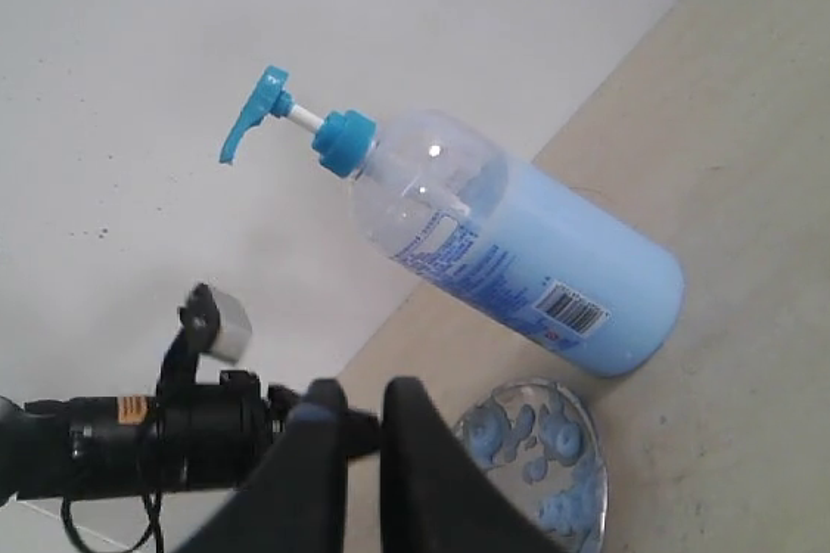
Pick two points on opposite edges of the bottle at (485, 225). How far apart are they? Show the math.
True size ≈ 26.1 cm
Opposite edges: (252, 90), (670, 333)
Apparent size = √((670 - 252)² + (333 - 90)²) = 484 px
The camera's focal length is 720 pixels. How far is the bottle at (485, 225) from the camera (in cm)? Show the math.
Depth = focal length × true size / apparent size = 720 × 26.1 / 484 = 38.8 cm
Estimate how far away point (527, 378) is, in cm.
47.6
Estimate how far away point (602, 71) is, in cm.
63.5
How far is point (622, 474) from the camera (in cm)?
38.2
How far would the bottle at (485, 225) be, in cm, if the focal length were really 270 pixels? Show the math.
Depth = focal length × true size / apparent size = 270 × 26.1 / 484 = 14.6 cm
